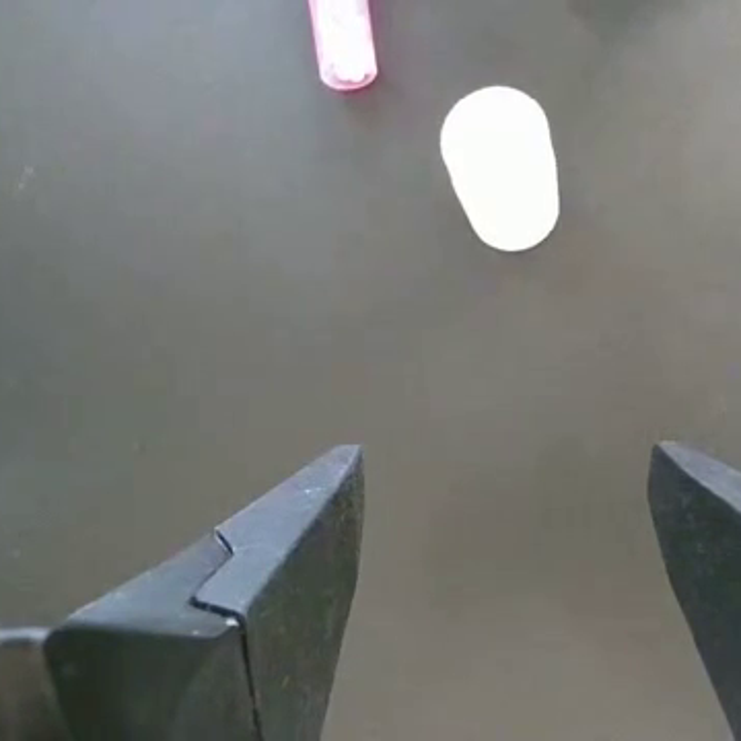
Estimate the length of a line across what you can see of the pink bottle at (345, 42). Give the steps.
True size ≈ 2.3 cm
Opposite edges: (315, 47), (372, 39)
Size in pixels = sqrt((372 - 315)^2 + (47 - 39)^2) = 58 px
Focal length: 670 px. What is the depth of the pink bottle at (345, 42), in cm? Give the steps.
Distance from the camera = focal length * true size / size in pixels = 670 * 2.3 / 58 = 26.6 cm
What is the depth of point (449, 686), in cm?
23.1
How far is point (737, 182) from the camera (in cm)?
23.9
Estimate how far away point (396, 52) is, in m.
0.272
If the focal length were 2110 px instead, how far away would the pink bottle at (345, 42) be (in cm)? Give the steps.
Distance from the camera = focal length * true size / size in pixels = 2110 * 2.3 / 58 = 83.7 cm
